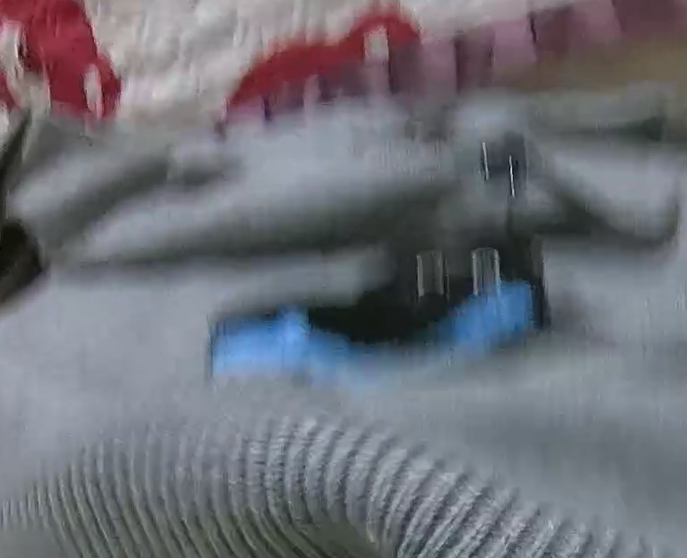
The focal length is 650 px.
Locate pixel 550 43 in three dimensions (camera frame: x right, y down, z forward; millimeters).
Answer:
(142, -178, 447)

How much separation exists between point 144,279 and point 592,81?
0.335m

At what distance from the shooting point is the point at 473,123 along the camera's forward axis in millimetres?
411

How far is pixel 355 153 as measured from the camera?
0.365 m

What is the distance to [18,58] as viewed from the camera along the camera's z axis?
65.7 cm

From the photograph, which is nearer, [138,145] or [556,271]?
[556,271]

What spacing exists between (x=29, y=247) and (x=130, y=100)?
217 mm

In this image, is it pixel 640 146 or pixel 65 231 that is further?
pixel 65 231

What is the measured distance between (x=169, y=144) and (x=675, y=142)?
338mm

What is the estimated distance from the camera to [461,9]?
1.526ft

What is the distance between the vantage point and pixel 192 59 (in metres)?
0.579

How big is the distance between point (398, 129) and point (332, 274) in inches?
5.53

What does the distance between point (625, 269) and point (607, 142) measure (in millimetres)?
91

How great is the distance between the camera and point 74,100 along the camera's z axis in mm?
653

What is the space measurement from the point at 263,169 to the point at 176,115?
0.266 m

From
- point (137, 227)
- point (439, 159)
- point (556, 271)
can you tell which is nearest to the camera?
point (556, 271)

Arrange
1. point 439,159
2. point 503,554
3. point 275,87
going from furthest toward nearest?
point 275,87
point 439,159
point 503,554

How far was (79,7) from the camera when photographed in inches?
23.27

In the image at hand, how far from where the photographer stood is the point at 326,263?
13.91 inches

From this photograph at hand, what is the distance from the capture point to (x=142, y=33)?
58.2 cm

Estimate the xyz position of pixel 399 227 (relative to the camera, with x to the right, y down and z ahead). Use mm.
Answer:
(29, -28, 353)

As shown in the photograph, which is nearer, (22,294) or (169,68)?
(22,294)

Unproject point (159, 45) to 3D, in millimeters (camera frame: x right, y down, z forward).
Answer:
(-173, -224, 583)
